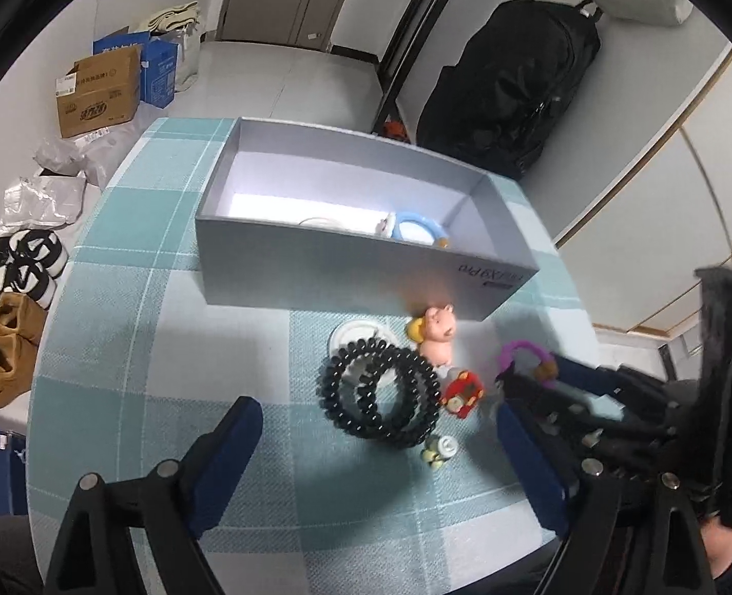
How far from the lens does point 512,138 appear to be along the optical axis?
0.442m

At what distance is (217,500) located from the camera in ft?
0.220

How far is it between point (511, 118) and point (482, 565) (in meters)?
0.563

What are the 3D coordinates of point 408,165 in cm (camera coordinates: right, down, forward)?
(3.0, -9.5, 21.0)

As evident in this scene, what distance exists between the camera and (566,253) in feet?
1.647

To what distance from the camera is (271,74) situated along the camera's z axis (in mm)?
1336

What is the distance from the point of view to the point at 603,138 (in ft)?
1.148

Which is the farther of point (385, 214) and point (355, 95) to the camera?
point (355, 95)

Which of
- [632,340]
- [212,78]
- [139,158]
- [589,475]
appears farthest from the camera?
[212,78]

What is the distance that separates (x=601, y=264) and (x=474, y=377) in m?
0.590

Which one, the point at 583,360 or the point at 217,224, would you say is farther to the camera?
the point at 583,360

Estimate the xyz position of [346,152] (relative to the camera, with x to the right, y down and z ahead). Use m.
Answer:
(-0.013, -0.097, 0.196)

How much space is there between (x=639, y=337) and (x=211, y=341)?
1.502 m

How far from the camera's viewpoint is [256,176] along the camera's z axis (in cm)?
20.0

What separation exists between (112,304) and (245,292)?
8.3 cm

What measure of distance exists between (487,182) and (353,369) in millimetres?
168

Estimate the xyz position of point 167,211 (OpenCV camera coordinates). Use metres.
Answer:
(-0.137, -0.061, 0.181)

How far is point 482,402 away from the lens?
0.178 meters

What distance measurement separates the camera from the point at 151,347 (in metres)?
0.133

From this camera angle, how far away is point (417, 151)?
0.201 meters

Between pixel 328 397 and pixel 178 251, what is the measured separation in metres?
0.126

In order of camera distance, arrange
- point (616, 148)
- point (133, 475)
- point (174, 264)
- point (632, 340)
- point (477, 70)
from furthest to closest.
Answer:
point (632, 340)
point (477, 70)
point (616, 148)
point (174, 264)
point (133, 475)

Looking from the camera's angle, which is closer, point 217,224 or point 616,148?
point 217,224
